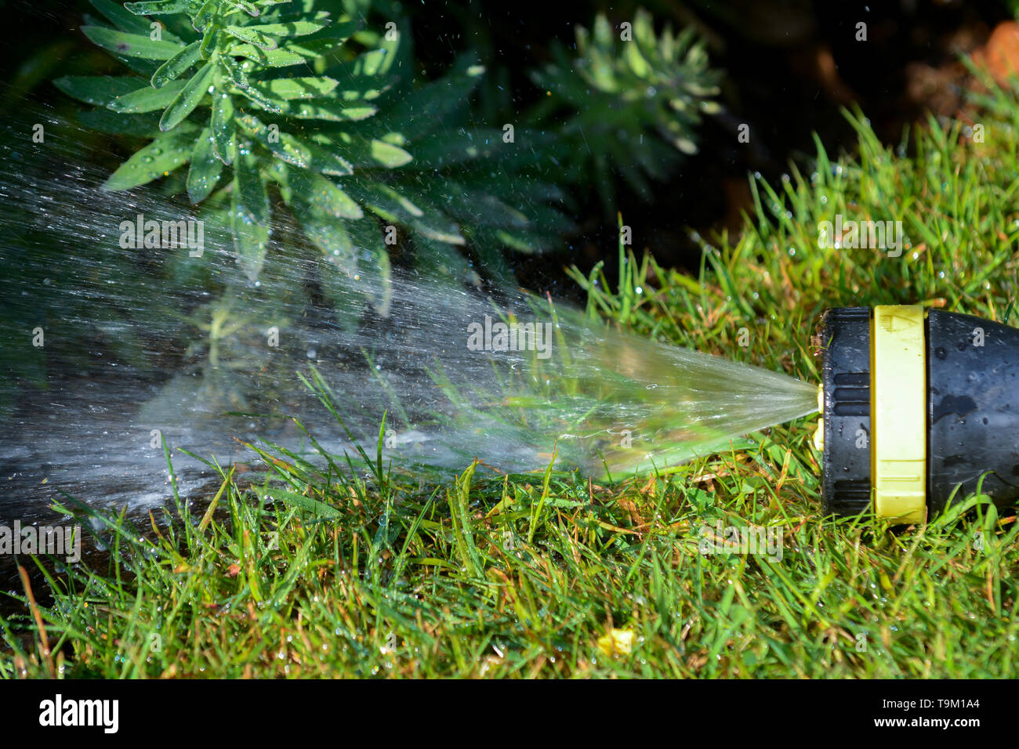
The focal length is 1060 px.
the green plant at (x=625, y=102) aperture needed - 2.8 inches
the dewy leaf at (x=250, y=215) aperture needed - 0.4 inches
less depth (the dewy leaf at (x=250, y=215) vs the green plant at (x=625, y=102)) - the dewy leaf
real length of the ribbed grip on nozzle at (x=846, y=410) - 2.0 inches
the yellow ring on nozzle at (x=899, y=413) end-to-end length - 2.1 inches
